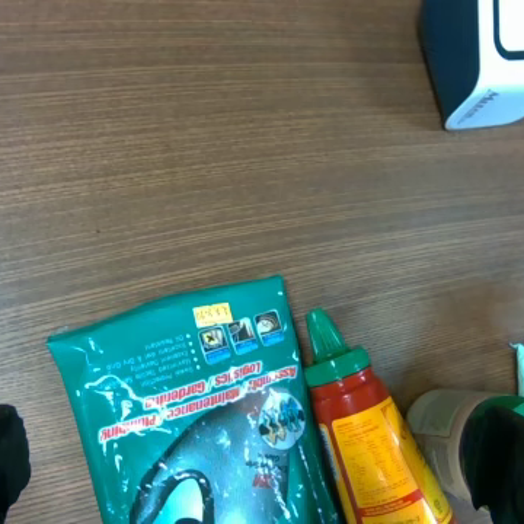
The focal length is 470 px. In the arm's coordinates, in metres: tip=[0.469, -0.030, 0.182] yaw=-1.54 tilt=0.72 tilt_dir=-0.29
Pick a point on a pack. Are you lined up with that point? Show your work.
Pack: pixel (182, 376)
Going straight down, the gripper lands at: (165, 389)
Offset right in the image: about 0.009 m
Offset up in the image: about 0.007 m
Image right, in the arm's axes = (cos(yaw), sin(yaw)) = (cos(-1.54), sin(-1.54)) = (0.031, -1.000)
Image up, in the arm's axes = (-sin(yaw), cos(yaw)) = (1.000, 0.031)
Move = offset right * image right + offset up * image up = 0.009 * (0.031, -1.000) + 0.007 * (1.000, 0.031) = (0.007, -0.009) m
New position = tip + move = (0.469, -0.030) + (0.007, -0.009) = (0.476, -0.039) m
Distance to move = sqrt(0.007^2 + (-0.009)^2) = 0.011 m
Lined up (within 0.02 m)? 0.011 < 0.02, so yes
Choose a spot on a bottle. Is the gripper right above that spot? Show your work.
Bottle: pixel (386, 481)
Going straight down, the gripper lands at: (165, 389)
Offset right in the image: about 0.118 m
Offset up in the image: about -0.048 m
Image right, in the arm's axes = (cos(yaw), sin(yaw)) = (cos(-1.54), sin(-1.54)) = (0.031, -1.000)
Image up, in the arm's axes = (-sin(yaw), cos(yaw)) = (1.000, 0.031)
Move = offset right * image right + offset up * image up = 0.118 * (0.031, -1.000) + (-0.048) * (1.000, 0.031) = (-0.044, -0.119) m
New position = tip + move = (0.469, -0.030) + (-0.044, -0.119) = (0.425, -0.149) m
Distance to move = sqrt((-0.044)^2 + (-0.119)^2) = 0.127 m
Lined up (within 0.02 m)? 0.127 >= 0.02, so no
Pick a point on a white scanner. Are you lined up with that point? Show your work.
White scanner: pixel (495, 41)
Going straight down, the gripper lands at: (165, 389)
Offset right in the image: about 0.205 m
Offset up in the image: about 0.228 m
Image right, in the arm's axes = (cos(yaw), sin(yaw)) = (cos(-1.54), sin(-1.54)) = (0.031, -1.000)
Image up, in the arm's axes = (-sin(yaw), cos(yaw)) = (1.000, 0.031)
Move = offset right * image right + offset up * image up = 0.205 * (0.031, -1.000) + 0.228 * (1.000, 0.031) = (0.234, -0.198) m
New position = tip + move = (0.469, -0.030) + (0.234, -0.198) = (0.703, -0.228) m
Distance to move = sqrt(0.234^2 + (-0.198)^2) = 0.307 m
Lined up (within 0.02 m)? 0.307 >= 0.02, so no
